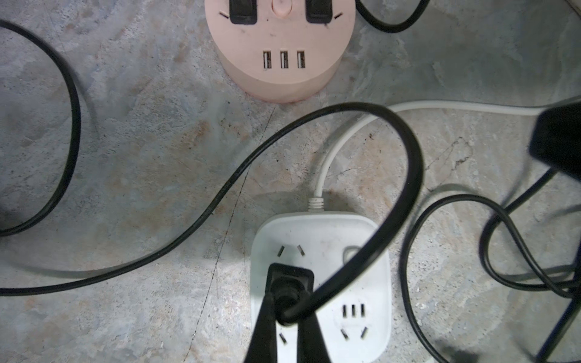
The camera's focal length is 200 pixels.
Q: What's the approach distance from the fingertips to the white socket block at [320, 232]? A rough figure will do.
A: Roughly 48 millimeters ahead of the tips.
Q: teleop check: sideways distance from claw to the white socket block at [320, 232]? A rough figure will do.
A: Roughly 23 millimeters right.
